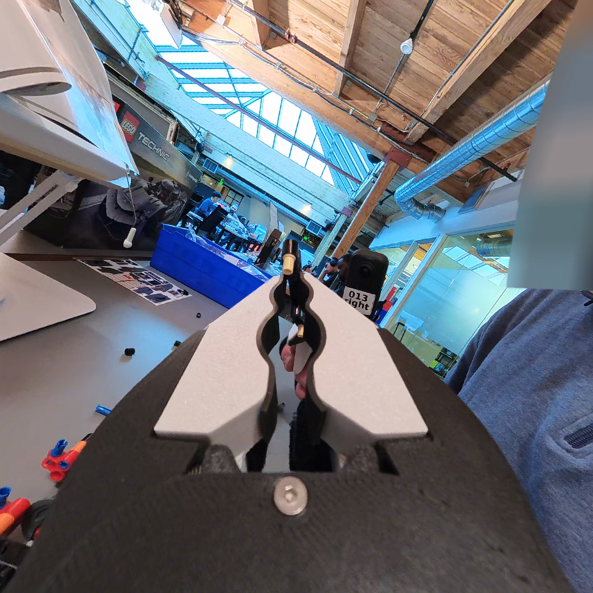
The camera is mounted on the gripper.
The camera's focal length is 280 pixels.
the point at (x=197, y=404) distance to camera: 2.7 inches
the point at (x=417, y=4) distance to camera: 103.6 inches
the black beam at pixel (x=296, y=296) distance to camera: 5.2 inches
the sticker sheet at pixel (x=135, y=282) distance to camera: 19.9 inches
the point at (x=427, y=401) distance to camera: 2.8 inches
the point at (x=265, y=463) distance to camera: 10.5 inches
